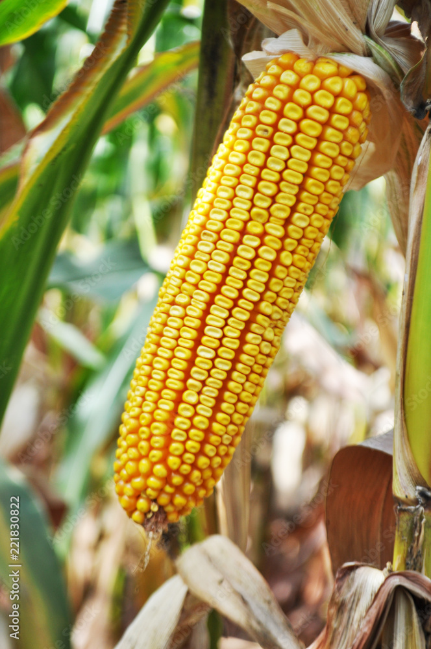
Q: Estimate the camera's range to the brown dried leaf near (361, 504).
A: 30.1 centimetres
